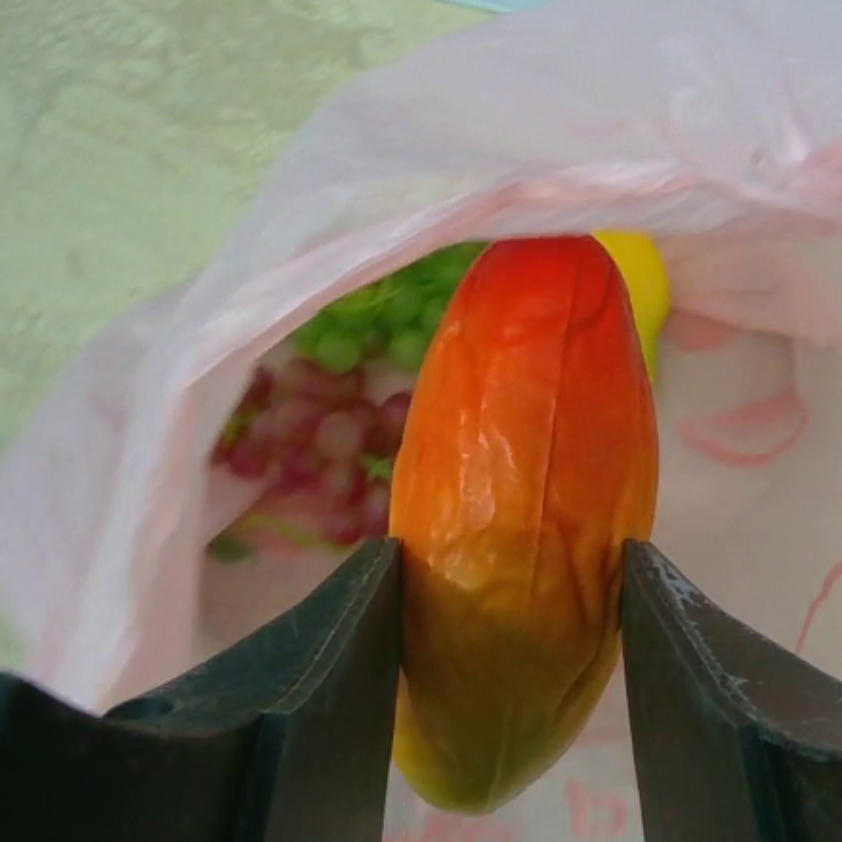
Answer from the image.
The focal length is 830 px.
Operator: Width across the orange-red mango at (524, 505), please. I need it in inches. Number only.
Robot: 1.8
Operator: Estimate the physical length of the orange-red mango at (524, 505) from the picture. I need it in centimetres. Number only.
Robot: 9.6
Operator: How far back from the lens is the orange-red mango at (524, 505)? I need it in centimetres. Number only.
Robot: 13.1
